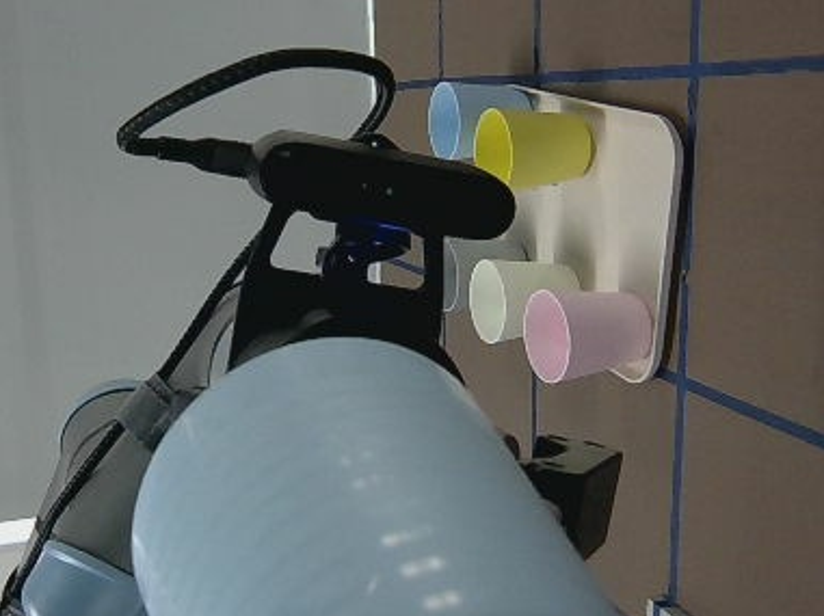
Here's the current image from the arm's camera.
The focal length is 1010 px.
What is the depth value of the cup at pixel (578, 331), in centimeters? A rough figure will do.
The camera is 79 centimeters from the cup at pixel (578, 331).
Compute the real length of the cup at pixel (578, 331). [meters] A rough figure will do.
I'd put the cup at pixel (578, 331) at 0.10 meters.
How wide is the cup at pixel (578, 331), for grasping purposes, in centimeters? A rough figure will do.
Looks like 7 centimeters.
